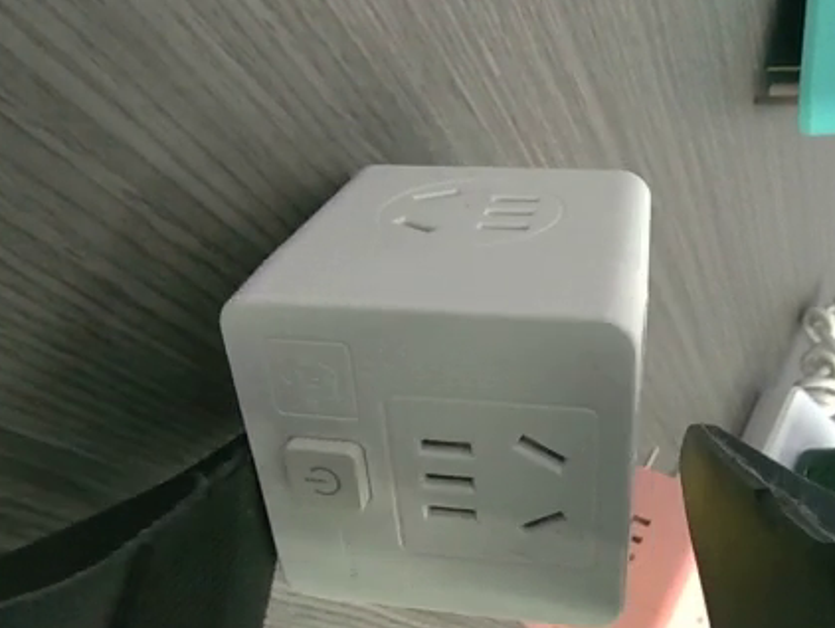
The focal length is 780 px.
Q: Find the true width of the white cube adapter. Report lengths in meters.
A: I'd say 0.057 m.
